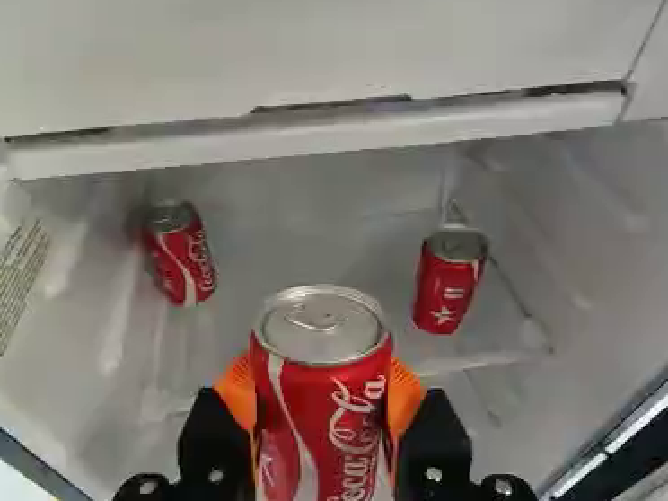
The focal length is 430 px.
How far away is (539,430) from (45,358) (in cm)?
45.6

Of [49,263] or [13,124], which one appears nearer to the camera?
[13,124]

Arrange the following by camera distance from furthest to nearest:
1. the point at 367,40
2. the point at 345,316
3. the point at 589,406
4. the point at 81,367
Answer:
the point at 589,406
the point at 81,367
the point at 367,40
the point at 345,316

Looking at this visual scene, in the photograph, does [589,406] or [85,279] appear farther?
[589,406]

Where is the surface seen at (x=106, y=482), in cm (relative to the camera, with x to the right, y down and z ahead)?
(-16.4, 16.6, 28.4)

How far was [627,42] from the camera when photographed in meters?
0.234

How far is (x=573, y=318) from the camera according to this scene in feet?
1.250

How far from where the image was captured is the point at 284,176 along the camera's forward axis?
0.568m

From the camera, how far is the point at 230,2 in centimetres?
18.5

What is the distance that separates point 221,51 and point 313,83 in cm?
4.3

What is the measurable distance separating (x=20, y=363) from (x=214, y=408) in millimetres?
141

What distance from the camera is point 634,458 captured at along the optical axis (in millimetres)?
312

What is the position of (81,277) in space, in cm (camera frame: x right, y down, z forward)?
(-17.6, 1.9, 29.4)

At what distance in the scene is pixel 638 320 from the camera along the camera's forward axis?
31.6 cm

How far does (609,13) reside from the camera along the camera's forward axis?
22.2cm

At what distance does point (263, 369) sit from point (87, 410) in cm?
19.0

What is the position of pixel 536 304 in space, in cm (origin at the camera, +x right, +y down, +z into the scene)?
(20.2, 5.6, 43.3)

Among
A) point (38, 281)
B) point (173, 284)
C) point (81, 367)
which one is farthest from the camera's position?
point (173, 284)

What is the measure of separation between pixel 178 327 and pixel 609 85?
0.413 m

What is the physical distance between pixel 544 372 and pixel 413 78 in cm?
33.8

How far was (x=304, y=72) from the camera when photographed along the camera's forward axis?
20.9cm

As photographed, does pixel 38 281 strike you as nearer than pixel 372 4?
No

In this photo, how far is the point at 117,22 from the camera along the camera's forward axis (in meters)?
0.180
